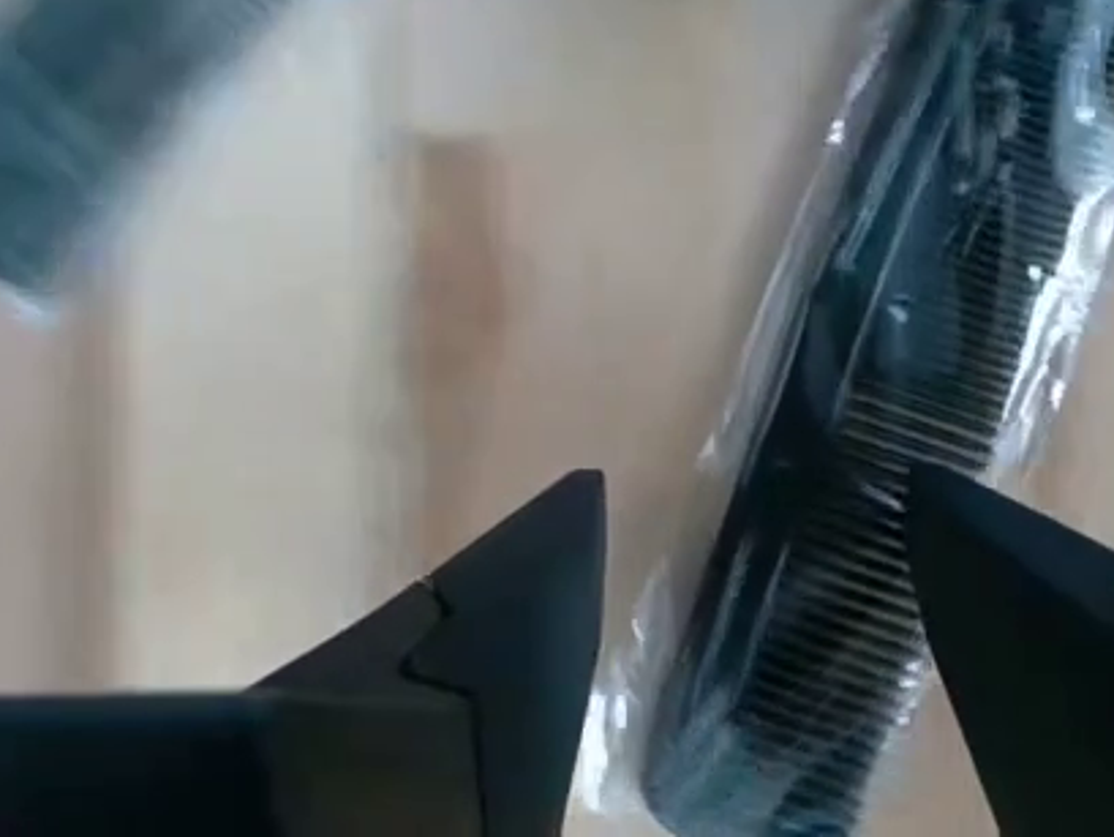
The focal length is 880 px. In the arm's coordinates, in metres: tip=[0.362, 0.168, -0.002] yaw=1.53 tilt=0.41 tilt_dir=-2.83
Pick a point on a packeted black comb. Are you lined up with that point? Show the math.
Packeted black comb: at (916, 374)
Going straight down, the gripper lands at: (771, 497)
Error right in the picture ≈ 0.017 m
Error up in the picture ≈ 0.016 m
Picture right, in the arm's axes = (cos(yaw), sin(yaw)) = (cos(1.53), sin(1.53)) = (0.041, 0.999)
Picture up, in the arm's axes = (-sin(yaw), cos(yaw)) = (-0.999, 0.041)
Move = error right × picture right + error up × picture up = 0.017 × (0.041, 0.999) + 0.016 × (-0.999, 0.041) = (-0.015, 0.018) m
Target = tip + move = (0.362, 0.168) + (-0.015, 0.018) = (0.347, 0.186) m
Length of the move = √((-0.015)² + 0.018²) = 0.023 m
Lined up (within 0.02 m)? 0.023 ≥ 0.02, so no
